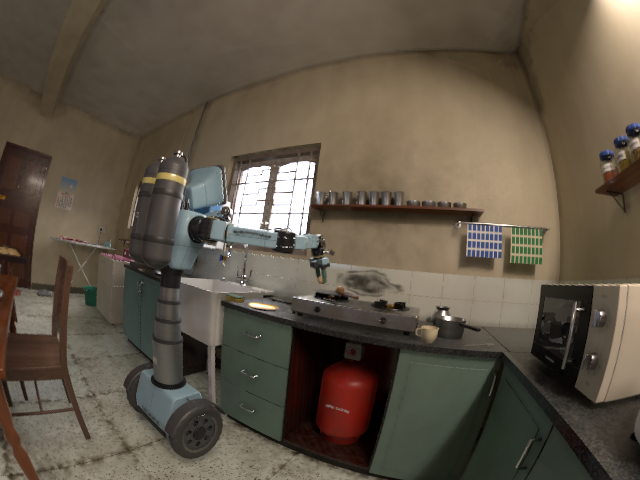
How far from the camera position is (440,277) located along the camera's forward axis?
1.379 m

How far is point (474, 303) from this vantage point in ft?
4.146

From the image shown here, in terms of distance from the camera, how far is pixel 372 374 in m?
1.164

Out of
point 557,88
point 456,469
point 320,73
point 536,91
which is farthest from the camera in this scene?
point 320,73

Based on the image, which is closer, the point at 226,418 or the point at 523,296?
the point at 523,296

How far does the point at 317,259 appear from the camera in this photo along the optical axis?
1288mm

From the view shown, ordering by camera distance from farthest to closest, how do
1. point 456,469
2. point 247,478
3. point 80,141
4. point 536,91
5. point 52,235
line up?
point 80,141
point 52,235
point 536,91
point 247,478
point 456,469

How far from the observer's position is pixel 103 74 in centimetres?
179.0

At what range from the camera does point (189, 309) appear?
4.553ft

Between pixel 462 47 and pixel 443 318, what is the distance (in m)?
2.141

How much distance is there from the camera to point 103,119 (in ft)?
9.250

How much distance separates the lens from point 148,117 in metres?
2.986

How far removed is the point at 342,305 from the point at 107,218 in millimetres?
4435

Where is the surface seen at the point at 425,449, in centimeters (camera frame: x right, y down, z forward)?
(46.3, 91.8, 75.5)

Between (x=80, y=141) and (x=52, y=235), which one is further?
(x=80, y=141)

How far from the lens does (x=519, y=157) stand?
1.233 m

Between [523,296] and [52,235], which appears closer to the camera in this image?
[523,296]

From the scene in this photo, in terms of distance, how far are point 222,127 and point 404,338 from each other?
2693mm

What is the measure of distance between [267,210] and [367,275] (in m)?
1.059

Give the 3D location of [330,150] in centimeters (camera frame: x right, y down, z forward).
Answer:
(8.0, -68.6, 183.4)

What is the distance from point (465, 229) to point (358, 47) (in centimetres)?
177.8

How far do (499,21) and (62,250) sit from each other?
598.5cm

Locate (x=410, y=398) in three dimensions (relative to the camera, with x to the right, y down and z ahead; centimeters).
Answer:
(37.3, 65.3, 84.1)
